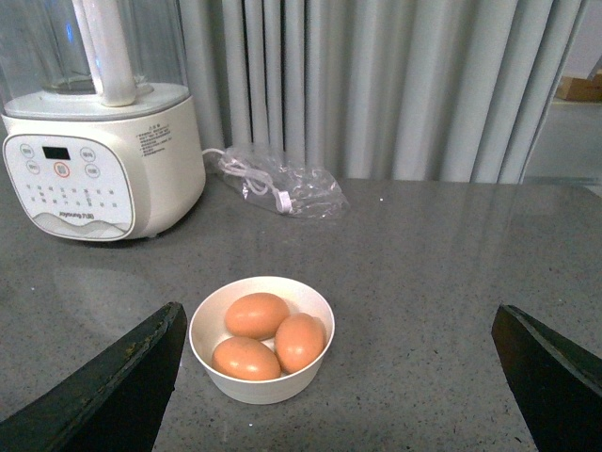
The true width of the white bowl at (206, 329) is 4.6 inches.
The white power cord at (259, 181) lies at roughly 24.4 inches from the camera.
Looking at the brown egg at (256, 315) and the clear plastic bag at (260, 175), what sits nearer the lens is the brown egg.
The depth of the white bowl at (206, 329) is 12.9 inches.
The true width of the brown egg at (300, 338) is 1.8 inches.
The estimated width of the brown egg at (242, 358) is 1.3 inches.
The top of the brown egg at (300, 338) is 1.7 inches above the table.
